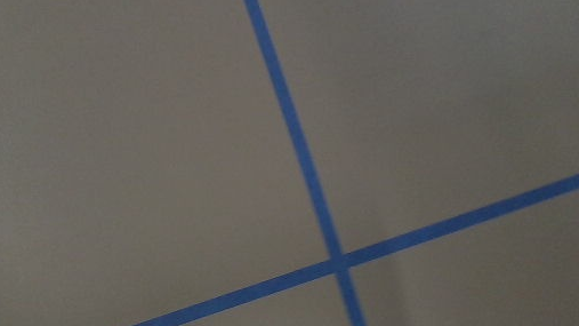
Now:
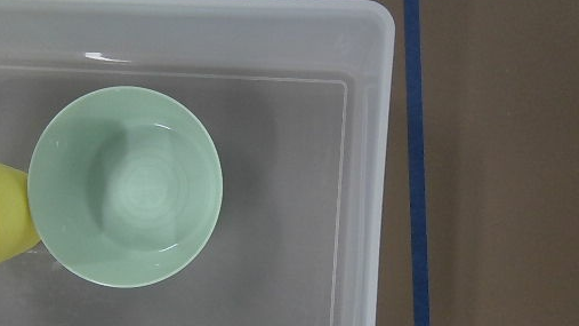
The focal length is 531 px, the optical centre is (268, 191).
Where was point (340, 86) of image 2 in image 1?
out of view
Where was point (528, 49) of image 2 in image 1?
[464, 296]
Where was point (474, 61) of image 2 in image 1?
[421, 321]
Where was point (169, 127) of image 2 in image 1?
out of view
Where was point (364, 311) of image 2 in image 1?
out of view
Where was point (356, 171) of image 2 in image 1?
out of view
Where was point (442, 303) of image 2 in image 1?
out of view
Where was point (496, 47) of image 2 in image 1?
[435, 302]
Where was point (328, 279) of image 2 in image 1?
out of view
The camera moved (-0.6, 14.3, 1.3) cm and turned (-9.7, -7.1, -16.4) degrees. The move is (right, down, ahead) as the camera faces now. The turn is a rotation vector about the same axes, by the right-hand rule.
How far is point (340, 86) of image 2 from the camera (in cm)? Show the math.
In image 1: out of view, so can't triangulate
Depth by eye ≈ 34.9 cm
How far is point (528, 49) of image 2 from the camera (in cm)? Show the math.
In image 1: (464, 296)
Lens distortion: small
With the camera's turn undone = (464, 296) rotated by (9.7, 7.1, 16.4) degrees = (509, 270)
Disparity in y = 270 - 49 = 221 px
Pixels from centre = 270 - 191 = 79 px
Depth = (focal length * move down - pixels from centre * move ahead) / disparity = (531 * 14.3 - 79 * 1.3) / 221 = (7593.3 - 102.7) / 221 = 7490.6 / 221 = 33.9 cm
